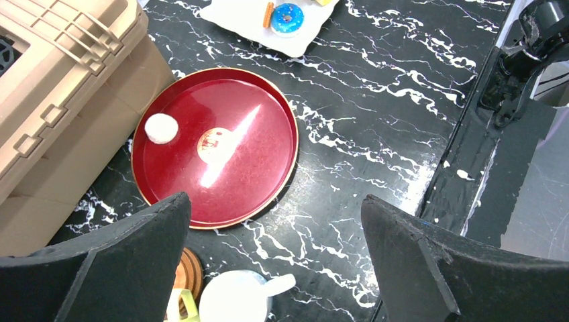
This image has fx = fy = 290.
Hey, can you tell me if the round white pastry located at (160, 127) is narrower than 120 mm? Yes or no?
yes
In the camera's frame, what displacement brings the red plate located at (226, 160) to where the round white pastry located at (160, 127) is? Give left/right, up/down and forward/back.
left by 122 mm, then up by 61 mm, then forward by 8 mm
